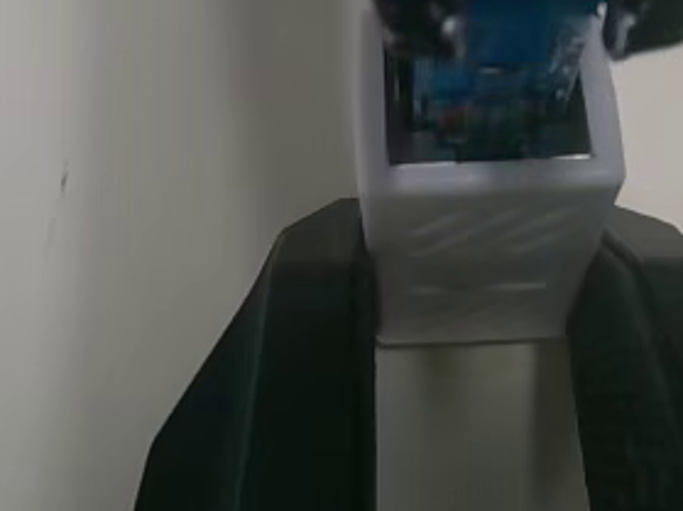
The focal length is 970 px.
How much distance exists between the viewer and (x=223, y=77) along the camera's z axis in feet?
0.364

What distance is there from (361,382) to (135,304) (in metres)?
0.041

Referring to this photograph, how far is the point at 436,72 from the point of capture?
0.228 ft

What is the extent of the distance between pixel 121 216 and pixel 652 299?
0.191 ft

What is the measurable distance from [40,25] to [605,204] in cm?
7.4

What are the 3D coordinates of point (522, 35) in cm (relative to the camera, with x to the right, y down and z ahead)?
(1.2, -1.5, 6.3)

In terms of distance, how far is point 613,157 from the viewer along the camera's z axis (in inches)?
2.85

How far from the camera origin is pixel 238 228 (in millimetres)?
104

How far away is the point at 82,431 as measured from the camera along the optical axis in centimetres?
10.0

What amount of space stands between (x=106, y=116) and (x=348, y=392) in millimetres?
57

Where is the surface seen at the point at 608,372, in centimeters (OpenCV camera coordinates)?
(2.2, 0.9, 7.8)

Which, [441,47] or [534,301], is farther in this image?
[534,301]

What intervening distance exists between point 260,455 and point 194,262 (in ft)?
0.137

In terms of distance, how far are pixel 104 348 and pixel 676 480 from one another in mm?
60

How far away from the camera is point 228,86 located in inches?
4.35

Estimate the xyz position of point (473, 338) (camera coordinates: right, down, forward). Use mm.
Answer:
(13, 8, 96)

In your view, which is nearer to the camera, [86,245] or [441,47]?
[441,47]

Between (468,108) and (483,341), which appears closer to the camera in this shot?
(468,108)

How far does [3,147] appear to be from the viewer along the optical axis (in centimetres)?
11.0

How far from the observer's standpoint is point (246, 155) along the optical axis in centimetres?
10.7

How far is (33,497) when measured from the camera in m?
0.098
